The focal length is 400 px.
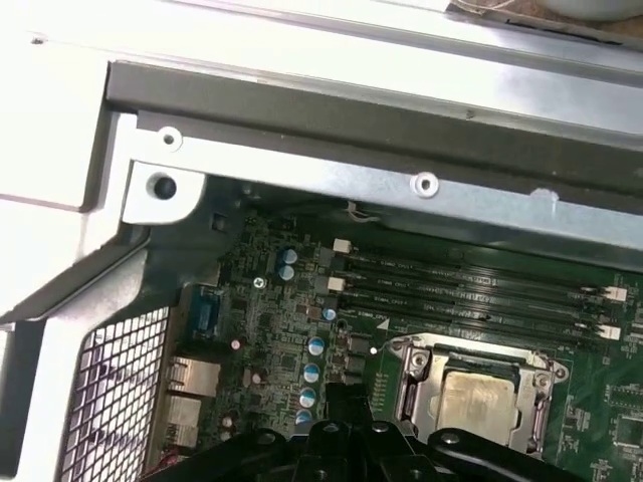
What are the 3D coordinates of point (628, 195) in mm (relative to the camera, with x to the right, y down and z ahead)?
(59, -10, 75)

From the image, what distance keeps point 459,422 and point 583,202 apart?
0.176 metres

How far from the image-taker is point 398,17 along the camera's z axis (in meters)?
0.251

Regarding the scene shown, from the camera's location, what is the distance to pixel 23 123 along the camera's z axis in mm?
75

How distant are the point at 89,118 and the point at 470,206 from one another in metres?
0.074

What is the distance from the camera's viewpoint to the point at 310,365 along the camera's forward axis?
221 mm

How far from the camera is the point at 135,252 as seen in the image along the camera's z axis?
0.091 metres

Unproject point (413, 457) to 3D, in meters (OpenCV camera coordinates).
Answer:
(0.023, 0.051, 0.096)

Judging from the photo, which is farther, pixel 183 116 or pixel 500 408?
pixel 500 408

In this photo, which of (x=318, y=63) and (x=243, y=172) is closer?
(x=243, y=172)

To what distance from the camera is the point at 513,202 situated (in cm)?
7.6

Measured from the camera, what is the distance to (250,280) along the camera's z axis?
22.4 cm

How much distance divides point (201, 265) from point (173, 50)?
0.538 feet

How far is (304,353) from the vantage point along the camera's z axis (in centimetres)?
22.3

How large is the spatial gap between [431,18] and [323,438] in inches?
9.94

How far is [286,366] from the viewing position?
223mm

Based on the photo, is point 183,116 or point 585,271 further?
point 585,271

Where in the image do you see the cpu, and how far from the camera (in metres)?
[481,399], 0.215 metres
